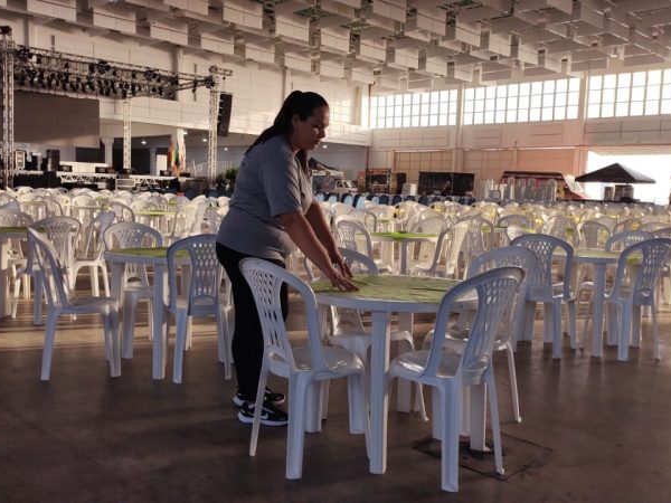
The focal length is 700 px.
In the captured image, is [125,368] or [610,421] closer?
[610,421]

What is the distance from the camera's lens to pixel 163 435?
9.78ft

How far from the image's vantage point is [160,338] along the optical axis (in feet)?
12.8

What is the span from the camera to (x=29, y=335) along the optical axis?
190 inches

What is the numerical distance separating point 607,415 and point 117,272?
278 cm

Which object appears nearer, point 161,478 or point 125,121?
point 161,478

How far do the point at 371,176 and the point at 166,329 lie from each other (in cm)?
2694

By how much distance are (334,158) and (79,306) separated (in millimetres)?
33199

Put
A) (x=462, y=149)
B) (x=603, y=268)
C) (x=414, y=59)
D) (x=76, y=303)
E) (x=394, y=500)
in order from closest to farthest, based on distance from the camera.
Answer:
(x=394, y=500), (x=76, y=303), (x=603, y=268), (x=414, y=59), (x=462, y=149)

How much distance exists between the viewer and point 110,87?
22.5 m

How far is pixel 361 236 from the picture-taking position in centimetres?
631

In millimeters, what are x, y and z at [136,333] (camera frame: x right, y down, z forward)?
(-1426, 591, 5010)

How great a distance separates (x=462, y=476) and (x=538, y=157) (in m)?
28.3

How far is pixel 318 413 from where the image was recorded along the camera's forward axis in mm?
3079

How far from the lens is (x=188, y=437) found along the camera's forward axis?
296cm

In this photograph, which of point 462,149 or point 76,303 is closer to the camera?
point 76,303

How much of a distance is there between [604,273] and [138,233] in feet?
10.8

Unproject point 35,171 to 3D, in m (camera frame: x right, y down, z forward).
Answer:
(-8.35, -2.22, 19.36)

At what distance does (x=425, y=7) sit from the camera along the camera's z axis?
1693 centimetres

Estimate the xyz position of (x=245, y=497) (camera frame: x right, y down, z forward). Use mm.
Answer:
(-309, 847, 2397)

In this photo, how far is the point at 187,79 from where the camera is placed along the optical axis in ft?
72.8

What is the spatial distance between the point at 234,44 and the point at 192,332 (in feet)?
62.1

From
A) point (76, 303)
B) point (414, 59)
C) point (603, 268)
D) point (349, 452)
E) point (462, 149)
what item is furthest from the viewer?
point (462, 149)
